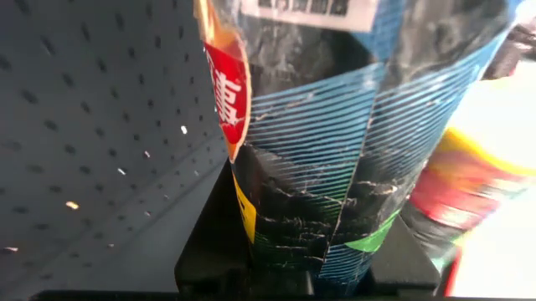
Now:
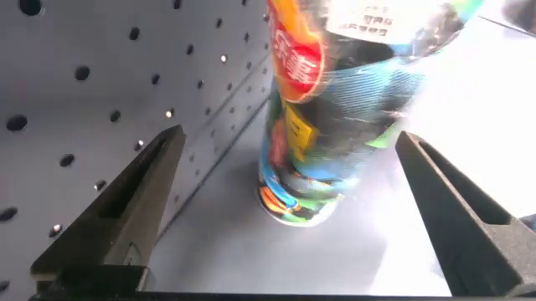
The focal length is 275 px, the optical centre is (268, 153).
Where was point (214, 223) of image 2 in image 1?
[185, 218]
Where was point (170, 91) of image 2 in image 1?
[165, 131]
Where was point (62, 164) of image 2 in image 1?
[109, 154]
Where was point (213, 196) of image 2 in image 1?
[189, 203]
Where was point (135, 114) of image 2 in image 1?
[145, 139]
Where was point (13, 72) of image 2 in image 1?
[103, 114]
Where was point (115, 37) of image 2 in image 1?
[141, 104]
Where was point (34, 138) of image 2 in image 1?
[102, 140]
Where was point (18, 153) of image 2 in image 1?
[95, 145]
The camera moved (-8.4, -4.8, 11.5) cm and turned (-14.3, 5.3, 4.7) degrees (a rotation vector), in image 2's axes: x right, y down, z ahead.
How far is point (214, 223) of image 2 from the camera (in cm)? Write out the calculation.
In image 1: (185, 218)
Lens distortion: small
Without the rotation = (185, 218) rotated by (14.3, -5.3, -4.7) degrees = (162, 157)
Parallax in y = 157 - 223 = -66 px
Pixels from centre = 157 - 153 = 4 px
Depth = (focal length * move down - pixels from centre * move ahead) / parallax = (275 * (-4.8) - 4 * 11.5) / (-66) = (-1320 - 46) / (-66) = -1366 / (-66) = 20.7 cm
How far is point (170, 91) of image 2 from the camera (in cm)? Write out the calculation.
In image 1: (165, 131)
Lens distortion: small
Without the rotation = (165, 131) rotated by (14.3, -5.3, -4.7) degrees = (124, 67)
Parallax in x = 124 - 170 = -46 px
Pixels from centre = 124 - 268 = -144 px
Depth = (focal length * move right - pixels from centre * move ahead) / parallax = (275 * (-8.4) - (-144) * 11.5) / (-46) = (-2310 - (-1656)) / (-46) = -654 / (-46) = 14.2 cm
